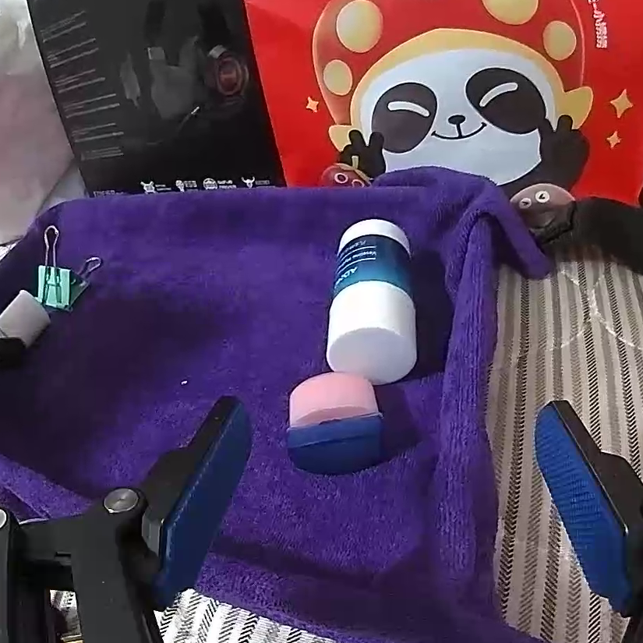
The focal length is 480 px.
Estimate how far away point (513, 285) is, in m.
0.244
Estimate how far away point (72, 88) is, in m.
0.298
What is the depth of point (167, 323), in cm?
24.0
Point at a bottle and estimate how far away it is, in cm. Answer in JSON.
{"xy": [372, 333], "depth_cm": 17.9}
